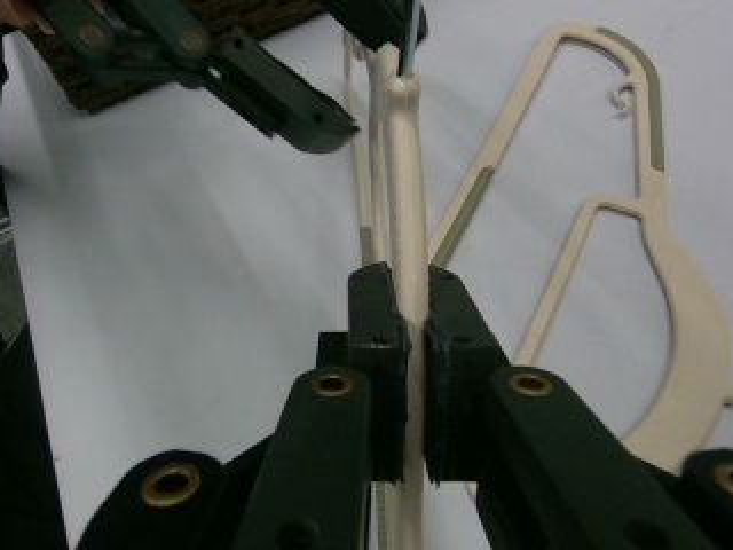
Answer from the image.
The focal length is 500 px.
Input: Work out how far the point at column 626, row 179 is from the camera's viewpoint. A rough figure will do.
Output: roughly 25 centimetres
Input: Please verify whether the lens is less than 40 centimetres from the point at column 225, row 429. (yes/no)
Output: yes
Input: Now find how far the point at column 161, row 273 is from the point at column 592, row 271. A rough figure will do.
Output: roughly 21 centimetres
